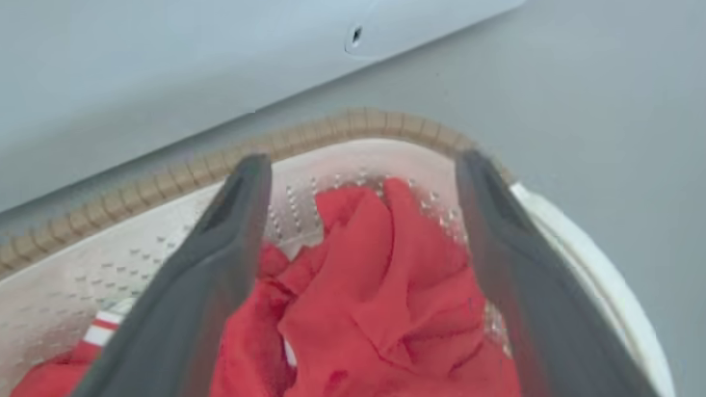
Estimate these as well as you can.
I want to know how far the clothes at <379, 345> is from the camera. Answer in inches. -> 9.3 inches.
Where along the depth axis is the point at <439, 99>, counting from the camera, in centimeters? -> 39.0 centimeters.
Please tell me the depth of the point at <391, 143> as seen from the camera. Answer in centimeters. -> 23.8 centimeters.
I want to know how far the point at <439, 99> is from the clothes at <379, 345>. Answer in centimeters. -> 22.4 centimeters.
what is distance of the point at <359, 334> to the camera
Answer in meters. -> 0.241 meters.
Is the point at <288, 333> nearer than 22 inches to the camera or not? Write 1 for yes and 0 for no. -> 1
